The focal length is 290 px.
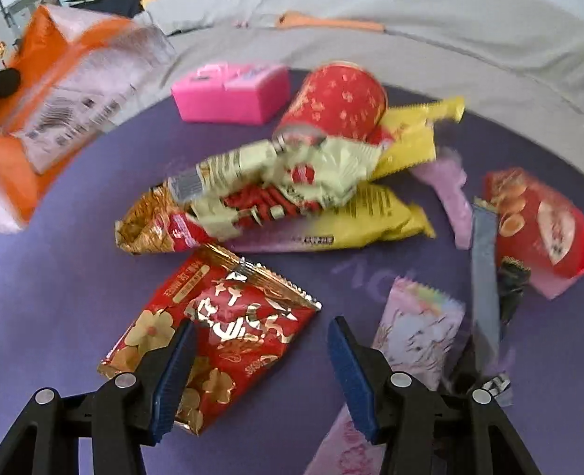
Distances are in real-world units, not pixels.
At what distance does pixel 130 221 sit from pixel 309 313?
10.8cm

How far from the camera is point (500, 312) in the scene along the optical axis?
10.4 centimetres

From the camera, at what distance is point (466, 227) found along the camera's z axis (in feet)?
0.514

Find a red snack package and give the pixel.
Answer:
(543, 228)

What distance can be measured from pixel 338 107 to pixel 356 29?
75.9 centimetres

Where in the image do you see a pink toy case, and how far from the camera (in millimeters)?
(231, 92), 244 millimeters

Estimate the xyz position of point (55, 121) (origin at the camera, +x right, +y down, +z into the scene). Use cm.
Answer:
(-9.4, -5.0, 8.2)

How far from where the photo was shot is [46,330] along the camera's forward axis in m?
0.130

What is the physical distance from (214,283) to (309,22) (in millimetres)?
1028

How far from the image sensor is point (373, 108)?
188 millimetres

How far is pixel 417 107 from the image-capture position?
21.9cm

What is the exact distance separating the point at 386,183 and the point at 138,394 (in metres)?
0.187

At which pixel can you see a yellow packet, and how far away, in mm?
(355, 218), 139 mm

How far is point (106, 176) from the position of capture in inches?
9.39

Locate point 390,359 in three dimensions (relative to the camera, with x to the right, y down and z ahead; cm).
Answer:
(4.1, 4.8, 10.5)

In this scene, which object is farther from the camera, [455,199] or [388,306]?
[455,199]

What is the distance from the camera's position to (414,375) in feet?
0.325

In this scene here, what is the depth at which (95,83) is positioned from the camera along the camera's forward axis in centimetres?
9.6

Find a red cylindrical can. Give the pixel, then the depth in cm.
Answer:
(336, 101), 17.0 cm

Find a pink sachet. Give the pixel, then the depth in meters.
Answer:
[416,336], 0.110 meters

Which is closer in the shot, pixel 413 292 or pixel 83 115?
pixel 83 115

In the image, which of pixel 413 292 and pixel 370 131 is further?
pixel 370 131

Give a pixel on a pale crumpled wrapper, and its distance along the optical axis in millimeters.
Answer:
[276, 181], 130 millimeters
